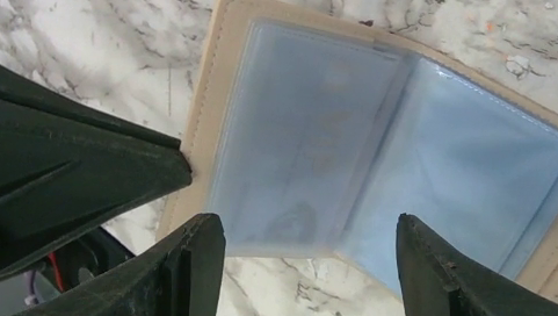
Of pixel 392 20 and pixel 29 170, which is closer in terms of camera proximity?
pixel 29 170

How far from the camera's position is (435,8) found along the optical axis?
18.0cm

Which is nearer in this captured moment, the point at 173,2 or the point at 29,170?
the point at 29,170

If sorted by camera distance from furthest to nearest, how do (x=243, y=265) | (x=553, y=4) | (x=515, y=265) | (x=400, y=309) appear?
(x=243, y=265) → (x=400, y=309) → (x=515, y=265) → (x=553, y=4)

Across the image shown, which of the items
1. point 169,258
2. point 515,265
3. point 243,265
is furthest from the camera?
point 243,265

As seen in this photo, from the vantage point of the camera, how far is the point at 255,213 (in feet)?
0.65

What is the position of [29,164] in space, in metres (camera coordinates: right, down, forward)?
(-0.081, 0.002, 0.171)

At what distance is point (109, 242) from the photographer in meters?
0.40

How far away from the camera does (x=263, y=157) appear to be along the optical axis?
0.609 ft

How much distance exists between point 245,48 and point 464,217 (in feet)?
0.34

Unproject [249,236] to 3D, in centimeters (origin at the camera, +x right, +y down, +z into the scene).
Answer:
(-1.1, 3.2, 20.5)

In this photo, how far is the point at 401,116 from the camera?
198mm

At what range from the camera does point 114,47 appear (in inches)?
12.96

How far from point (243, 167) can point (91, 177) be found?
5.1 cm

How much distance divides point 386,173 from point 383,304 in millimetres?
66

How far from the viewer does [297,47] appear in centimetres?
16.7

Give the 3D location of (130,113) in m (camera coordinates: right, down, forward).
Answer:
(-0.095, -0.029, 0.335)

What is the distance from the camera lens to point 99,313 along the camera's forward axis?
0.08m

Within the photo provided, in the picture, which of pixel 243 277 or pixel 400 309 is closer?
pixel 400 309

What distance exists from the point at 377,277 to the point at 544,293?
0.236ft

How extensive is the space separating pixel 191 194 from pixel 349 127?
0.06 meters

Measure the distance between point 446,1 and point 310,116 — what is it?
0.06 metres

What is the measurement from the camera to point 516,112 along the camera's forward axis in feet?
0.55
